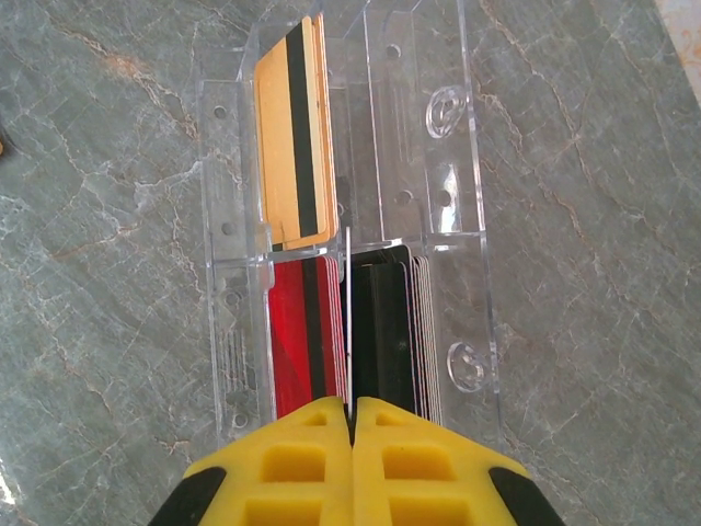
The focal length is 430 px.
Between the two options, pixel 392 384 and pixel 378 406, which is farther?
pixel 392 384

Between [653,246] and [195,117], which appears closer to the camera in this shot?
[195,117]

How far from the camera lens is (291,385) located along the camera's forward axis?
0.18 m

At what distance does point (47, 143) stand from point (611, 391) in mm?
349

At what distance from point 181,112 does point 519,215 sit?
0.664 feet

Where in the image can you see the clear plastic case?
(448,166)

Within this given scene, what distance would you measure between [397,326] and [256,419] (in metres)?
0.11

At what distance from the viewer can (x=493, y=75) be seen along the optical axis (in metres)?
0.26

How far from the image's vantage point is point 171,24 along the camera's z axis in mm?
223

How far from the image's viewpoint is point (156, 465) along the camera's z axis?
0.21 metres

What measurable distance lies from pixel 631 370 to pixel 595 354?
3.0cm

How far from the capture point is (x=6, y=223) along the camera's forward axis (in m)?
0.20

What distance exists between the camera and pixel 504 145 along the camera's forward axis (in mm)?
263

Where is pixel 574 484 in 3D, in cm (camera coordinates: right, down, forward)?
(13.5, 13.8, 26.0)

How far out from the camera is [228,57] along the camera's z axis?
22.9 centimetres

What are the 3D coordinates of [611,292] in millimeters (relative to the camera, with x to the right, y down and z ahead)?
(166, 21, 274)

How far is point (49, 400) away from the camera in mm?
200
